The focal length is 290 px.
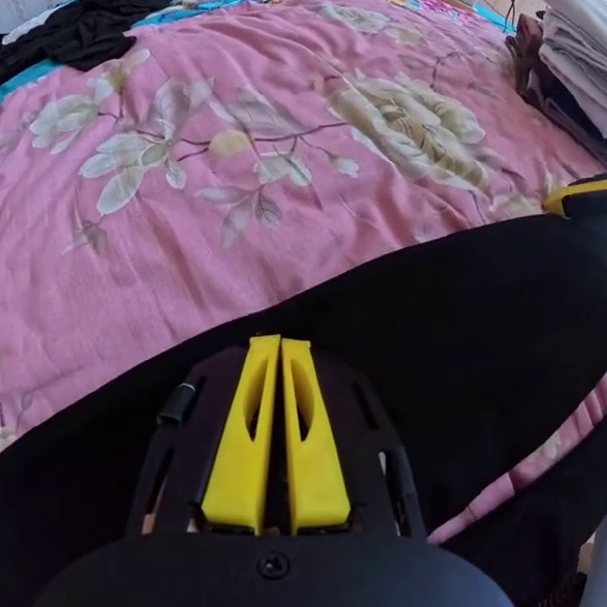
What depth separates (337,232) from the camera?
237 millimetres

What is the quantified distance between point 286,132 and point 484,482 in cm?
35.5

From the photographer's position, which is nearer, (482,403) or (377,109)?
(482,403)

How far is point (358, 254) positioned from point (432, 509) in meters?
0.196

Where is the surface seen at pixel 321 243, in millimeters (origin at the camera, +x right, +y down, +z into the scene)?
(14, -48, 231)

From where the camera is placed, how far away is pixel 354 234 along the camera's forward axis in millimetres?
238

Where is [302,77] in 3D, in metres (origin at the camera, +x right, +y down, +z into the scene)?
(0.003, -0.281, 0.304)

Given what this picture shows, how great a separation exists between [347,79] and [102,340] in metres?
0.393

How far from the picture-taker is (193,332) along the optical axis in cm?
19.0

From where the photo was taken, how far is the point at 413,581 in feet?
0.122

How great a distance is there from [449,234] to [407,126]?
157mm

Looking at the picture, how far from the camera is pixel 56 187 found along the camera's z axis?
221 millimetres

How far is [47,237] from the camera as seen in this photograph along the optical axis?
0.662 feet

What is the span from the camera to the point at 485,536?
0.497 feet

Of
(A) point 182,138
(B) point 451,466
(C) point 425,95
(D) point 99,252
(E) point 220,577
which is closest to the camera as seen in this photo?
(E) point 220,577

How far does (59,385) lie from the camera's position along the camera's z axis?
16.2 cm

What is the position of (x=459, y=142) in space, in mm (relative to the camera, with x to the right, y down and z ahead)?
(184, -193, 292)

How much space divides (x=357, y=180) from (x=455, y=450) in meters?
0.237

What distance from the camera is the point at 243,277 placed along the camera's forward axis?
0.210 metres

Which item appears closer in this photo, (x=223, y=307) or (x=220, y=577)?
(x=220, y=577)

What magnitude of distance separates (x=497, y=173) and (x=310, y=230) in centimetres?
24.3

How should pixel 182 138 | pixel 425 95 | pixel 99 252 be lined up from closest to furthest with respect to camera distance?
pixel 99 252 → pixel 182 138 → pixel 425 95
